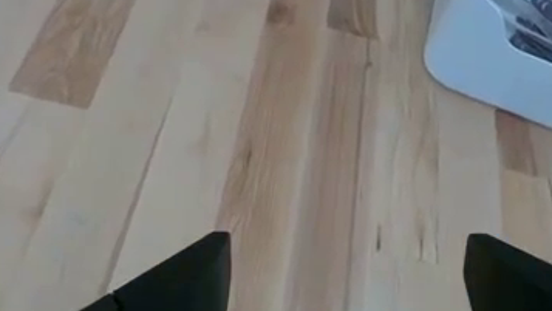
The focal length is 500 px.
**Question:** What's the camera depth reading for the surface at (523, 54)? Answer in a sentence.
**Answer:** The surface at (523, 54) sits about 0.309m away.

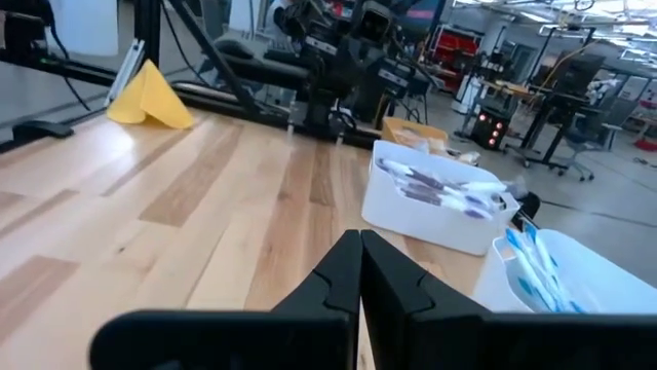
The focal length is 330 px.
**Question:** What's the camera depth reading for the surface at (200, 182)? Answer in a sentence.
**Answer:** The surface at (200, 182) sits about 0.443m away.

